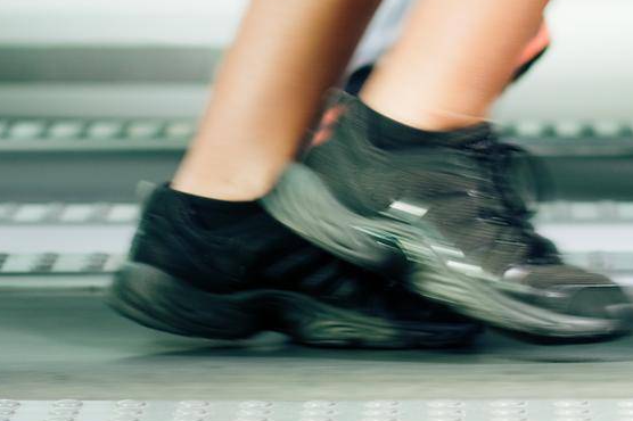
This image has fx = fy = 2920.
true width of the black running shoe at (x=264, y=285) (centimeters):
8.4
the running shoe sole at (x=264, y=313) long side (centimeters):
26.5
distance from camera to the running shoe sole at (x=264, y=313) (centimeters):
212.2
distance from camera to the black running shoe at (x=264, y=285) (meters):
2.113
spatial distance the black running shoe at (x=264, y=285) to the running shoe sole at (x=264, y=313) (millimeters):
24
